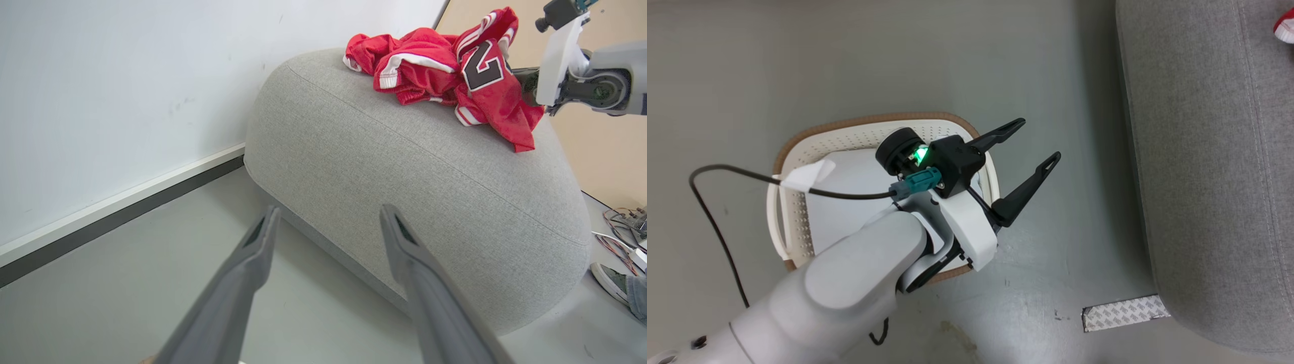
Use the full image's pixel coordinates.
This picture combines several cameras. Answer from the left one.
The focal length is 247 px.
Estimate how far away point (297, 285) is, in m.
0.473
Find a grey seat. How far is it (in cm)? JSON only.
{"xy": [404, 166], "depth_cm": 32.4}
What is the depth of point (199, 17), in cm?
35.9
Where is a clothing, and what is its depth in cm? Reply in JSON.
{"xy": [440, 65], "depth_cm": 30.5}
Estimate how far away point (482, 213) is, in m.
0.298
